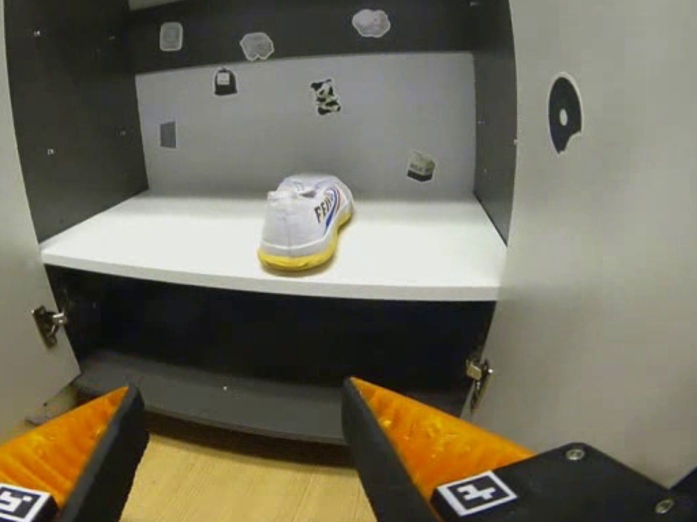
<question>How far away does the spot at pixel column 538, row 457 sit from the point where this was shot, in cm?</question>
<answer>The camera is 9.2 centimetres from the spot at pixel column 538, row 457.</answer>
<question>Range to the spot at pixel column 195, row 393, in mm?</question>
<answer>Roughly 510 millimetres.</answer>
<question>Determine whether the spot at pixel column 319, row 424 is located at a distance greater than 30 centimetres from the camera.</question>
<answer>Yes</answer>
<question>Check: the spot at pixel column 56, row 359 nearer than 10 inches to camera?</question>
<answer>No</answer>
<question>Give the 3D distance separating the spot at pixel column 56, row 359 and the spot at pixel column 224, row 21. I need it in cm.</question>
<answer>Roughly 57.4 centimetres.</answer>
